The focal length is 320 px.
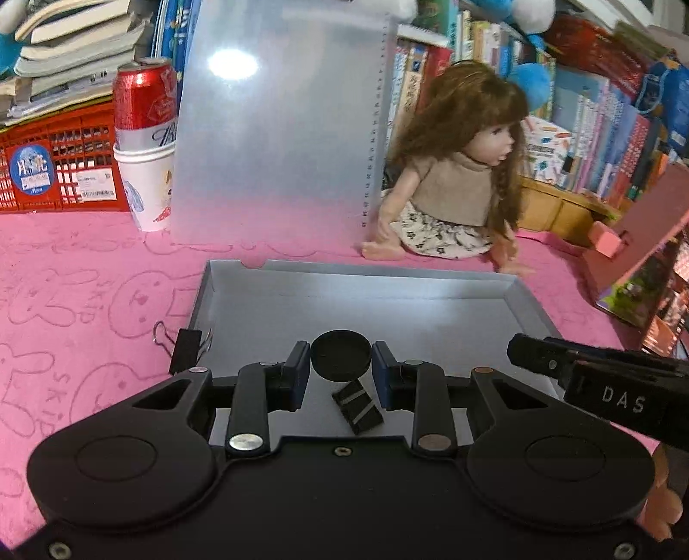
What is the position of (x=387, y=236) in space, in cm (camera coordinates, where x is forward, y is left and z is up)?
(33.4, -4.7, 3.7)

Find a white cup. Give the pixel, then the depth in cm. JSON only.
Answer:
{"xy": [144, 185], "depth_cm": 27.0}

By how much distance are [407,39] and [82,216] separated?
18.04 inches

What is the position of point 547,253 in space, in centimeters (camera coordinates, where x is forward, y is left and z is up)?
(43.5, -32.3, 2.9)

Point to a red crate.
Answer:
(56, 168)

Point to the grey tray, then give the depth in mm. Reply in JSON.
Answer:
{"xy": [388, 302], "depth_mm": 277}

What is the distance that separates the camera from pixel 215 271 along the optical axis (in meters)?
0.24

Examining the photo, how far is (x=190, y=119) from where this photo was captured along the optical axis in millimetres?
265

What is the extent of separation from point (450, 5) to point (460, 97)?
0.18 metres

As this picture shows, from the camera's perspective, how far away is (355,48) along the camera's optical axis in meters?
0.29

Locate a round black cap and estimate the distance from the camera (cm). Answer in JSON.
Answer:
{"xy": [341, 356], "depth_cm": 16.5}

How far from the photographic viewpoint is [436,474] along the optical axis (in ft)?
0.16

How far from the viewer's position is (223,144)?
286 millimetres

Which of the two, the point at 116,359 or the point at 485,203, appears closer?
the point at 116,359

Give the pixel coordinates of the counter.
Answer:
[65,267]

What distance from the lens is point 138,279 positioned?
0.25 meters

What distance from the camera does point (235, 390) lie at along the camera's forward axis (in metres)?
0.08

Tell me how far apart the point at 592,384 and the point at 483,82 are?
28.4 centimetres

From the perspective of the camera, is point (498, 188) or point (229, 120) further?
point (498, 188)

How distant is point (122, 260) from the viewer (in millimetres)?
263

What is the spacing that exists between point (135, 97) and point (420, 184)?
1.013 ft

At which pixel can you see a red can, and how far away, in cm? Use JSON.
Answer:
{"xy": [144, 106], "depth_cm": 21.8}

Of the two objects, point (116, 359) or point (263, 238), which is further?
point (263, 238)
